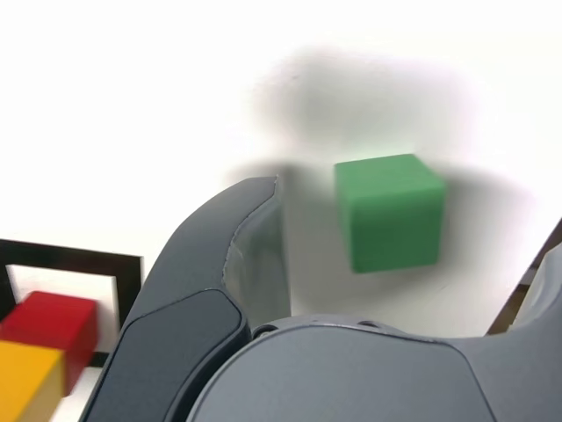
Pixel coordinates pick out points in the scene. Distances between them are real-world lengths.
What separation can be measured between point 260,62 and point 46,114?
0.104 m

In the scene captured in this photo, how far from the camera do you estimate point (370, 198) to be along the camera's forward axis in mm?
141

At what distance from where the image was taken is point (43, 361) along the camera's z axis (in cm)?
17.3

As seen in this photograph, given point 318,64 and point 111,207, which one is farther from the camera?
point 111,207

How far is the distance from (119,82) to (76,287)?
13.1 centimetres

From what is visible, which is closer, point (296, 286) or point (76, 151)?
point (76, 151)

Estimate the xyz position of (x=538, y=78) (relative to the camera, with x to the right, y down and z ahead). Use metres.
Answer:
(0.118, -0.060, 0.153)

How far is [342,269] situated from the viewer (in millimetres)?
206

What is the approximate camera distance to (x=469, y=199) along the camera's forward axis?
0.183 meters

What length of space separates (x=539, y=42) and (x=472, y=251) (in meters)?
0.110

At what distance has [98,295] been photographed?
0.215 metres

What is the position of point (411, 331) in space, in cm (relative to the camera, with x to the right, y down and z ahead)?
(9.0, 8.2, 23.2)

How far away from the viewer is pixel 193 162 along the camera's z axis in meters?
0.173

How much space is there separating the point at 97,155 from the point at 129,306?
0.101 m

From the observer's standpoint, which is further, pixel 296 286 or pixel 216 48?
pixel 296 286

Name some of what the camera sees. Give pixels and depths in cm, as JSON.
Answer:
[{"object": "green cube", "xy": [389, 211], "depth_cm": 14.3}, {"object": "red cube", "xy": [48, 322], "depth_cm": 19.4}]

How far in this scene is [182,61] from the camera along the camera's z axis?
150 mm

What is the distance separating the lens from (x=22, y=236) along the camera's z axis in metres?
0.193
